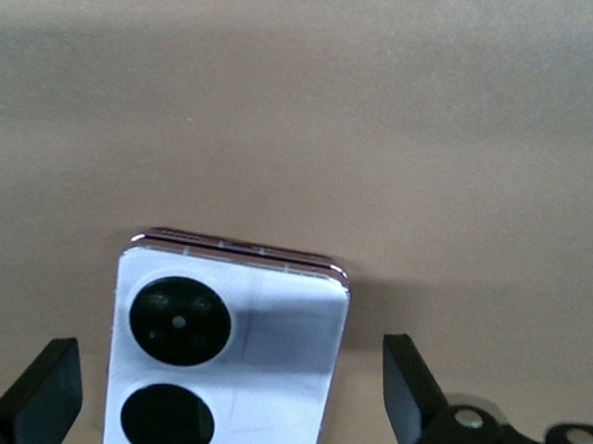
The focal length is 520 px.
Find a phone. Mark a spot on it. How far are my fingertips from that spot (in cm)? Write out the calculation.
Where the fingertips would meet: at (232, 344), depth ≈ 16.4 cm
Phone: at (229, 327), depth ≈ 15.4 cm
Ahead = object depth - fingertip depth = 15.4 - 16.4 = -1.0 cm
Right of the fingertips ≈ 0.0 cm
Down from the fingertips ≈ -0.9 cm
Straight-line distance = sqrt(ahead^2 + right^2 + down^2) = sqrt((-1.0)^2 + 0.0^2 + (-0.9)^2) = 1.3 cm
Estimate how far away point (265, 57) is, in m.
0.152
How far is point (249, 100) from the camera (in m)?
0.155
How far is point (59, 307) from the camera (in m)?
0.176
